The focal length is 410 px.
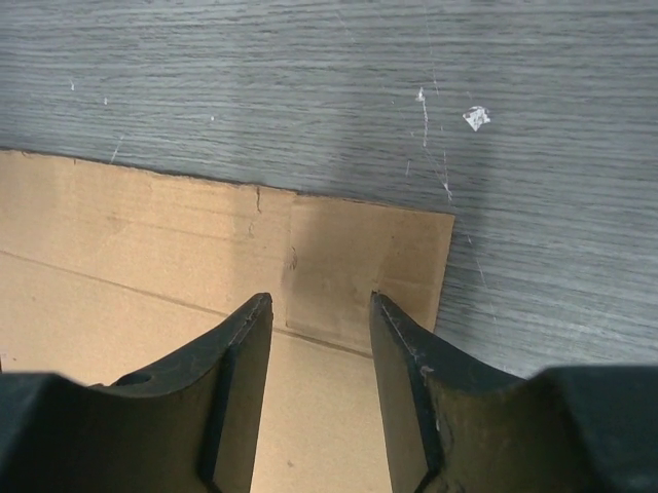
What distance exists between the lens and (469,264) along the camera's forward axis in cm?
13.8

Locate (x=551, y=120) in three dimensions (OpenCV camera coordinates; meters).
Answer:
(0.069, -0.039, 0.120)

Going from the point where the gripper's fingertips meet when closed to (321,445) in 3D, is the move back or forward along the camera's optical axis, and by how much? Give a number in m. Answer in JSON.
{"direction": "forward", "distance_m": 0.028}

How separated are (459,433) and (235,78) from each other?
145mm

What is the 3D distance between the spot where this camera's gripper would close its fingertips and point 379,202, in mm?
42

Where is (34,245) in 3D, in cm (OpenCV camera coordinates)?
(-15.7, -0.3, 21.7)

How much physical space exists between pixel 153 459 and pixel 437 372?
0.050 meters

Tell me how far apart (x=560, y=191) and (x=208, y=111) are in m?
0.131

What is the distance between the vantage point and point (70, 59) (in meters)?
0.181

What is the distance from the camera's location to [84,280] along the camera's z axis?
0.685ft

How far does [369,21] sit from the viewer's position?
0.133 meters

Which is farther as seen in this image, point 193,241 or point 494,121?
point 193,241

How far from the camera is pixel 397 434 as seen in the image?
0.095 metres

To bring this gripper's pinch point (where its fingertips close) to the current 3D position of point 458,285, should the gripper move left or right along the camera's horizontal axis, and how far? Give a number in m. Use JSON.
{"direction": "right", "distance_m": 0.049}

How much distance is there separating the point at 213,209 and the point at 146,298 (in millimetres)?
62

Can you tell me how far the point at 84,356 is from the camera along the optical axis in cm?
22.2

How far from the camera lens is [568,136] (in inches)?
4.71

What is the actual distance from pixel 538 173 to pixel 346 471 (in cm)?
14.3

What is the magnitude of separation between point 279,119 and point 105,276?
4.87 inches

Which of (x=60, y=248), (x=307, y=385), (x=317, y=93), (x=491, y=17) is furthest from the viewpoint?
(x=60, y=248)

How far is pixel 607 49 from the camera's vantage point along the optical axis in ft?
0.368

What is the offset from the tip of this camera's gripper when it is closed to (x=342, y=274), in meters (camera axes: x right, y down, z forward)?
(0.010, -0.009, 0.006)

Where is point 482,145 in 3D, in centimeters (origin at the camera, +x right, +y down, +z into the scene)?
(5.1, -3.4, 12.9)

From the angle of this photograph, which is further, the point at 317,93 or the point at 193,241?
the point at 193,241

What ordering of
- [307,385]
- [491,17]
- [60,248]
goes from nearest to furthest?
[491,17], [307,385], [60,248]

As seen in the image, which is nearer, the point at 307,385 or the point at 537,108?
the point at 537,108

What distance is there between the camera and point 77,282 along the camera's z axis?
8.32 inches
